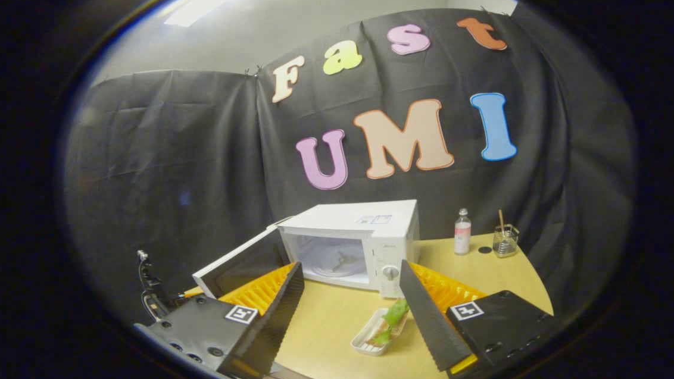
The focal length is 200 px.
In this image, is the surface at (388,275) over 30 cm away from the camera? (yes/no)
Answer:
yes
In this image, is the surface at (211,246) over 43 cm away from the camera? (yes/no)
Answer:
yes
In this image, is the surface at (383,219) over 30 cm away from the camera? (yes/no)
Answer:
yes
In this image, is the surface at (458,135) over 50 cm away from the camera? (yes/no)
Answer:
yes
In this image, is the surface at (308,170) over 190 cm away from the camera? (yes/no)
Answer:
no
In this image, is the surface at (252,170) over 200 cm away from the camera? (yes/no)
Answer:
no
